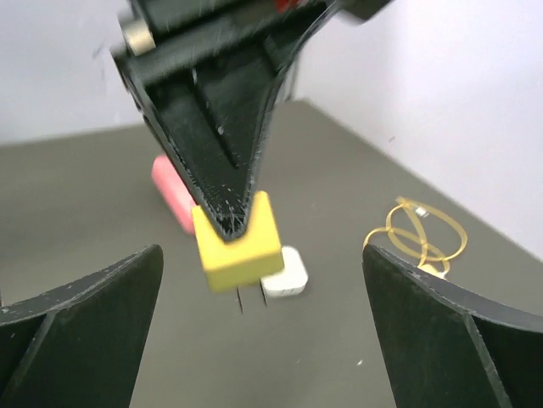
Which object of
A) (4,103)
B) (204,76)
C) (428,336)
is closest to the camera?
(428,336)

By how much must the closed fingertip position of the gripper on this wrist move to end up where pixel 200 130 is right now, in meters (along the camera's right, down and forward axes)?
(-0.028, -0.055, 0.002)

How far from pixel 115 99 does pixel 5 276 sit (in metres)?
0.436

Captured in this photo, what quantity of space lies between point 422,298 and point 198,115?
0.380 ft

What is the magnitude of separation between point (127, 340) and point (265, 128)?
0.344ft

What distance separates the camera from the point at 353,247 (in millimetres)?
500

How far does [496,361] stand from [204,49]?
13.9 cm

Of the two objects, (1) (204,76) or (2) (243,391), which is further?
(2) (243,391)

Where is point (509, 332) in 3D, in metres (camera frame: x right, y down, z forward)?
(0.044, 0.023, 0.061)

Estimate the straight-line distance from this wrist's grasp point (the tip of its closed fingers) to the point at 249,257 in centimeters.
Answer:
2.1

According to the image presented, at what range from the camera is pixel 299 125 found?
2.554 ft

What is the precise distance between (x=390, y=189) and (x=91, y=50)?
24.43 inches

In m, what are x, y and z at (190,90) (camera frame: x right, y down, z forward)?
(-0.036, -0.052, 0.147)

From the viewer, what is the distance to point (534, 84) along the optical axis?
493 millimetres

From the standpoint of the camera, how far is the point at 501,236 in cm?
57.7

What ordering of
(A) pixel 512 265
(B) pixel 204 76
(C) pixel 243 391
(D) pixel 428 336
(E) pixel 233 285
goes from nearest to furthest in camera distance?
(D) pixel 428 336 → (B) pixel 204 76 → (E) pixel 233 285 → (C) pixel 243 391 → (A) pixel 512 265

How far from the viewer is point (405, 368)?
0.104 meters

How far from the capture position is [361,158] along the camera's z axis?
70.7 cm

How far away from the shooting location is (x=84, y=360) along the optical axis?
0.085 meters

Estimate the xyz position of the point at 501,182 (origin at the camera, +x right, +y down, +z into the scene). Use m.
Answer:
(0.396, -0.042, 0.567)

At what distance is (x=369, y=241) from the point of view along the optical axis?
0.515 metres

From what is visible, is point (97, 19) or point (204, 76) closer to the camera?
point (204, 76)

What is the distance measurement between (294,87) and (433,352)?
912 mm

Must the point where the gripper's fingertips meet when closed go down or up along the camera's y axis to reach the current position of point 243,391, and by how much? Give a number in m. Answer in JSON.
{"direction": "down", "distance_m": 0.162}

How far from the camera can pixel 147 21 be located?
0.127 meters

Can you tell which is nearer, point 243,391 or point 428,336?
point 428,336

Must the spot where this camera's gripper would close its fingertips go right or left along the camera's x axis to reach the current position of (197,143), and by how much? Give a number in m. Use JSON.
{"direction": "left", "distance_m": 0.030}
